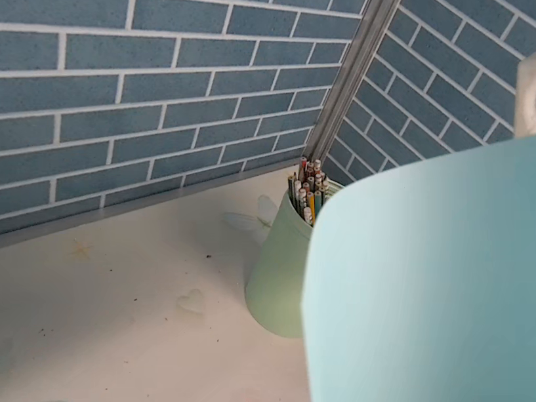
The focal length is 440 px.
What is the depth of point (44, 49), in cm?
39.7
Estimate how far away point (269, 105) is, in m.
0.690
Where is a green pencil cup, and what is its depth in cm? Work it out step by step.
Location: (274, 287)
Edges: (271, 331), (284, 196)
Apparent size = √((284 - 271)² + (331 - 196)²) = 136 px
Physical size ≈ 16.0 cm
Depth = focal length × physical size / apparent size = 440 × 16.0 / 136 = 51.8 cm
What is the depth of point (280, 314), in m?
0.514
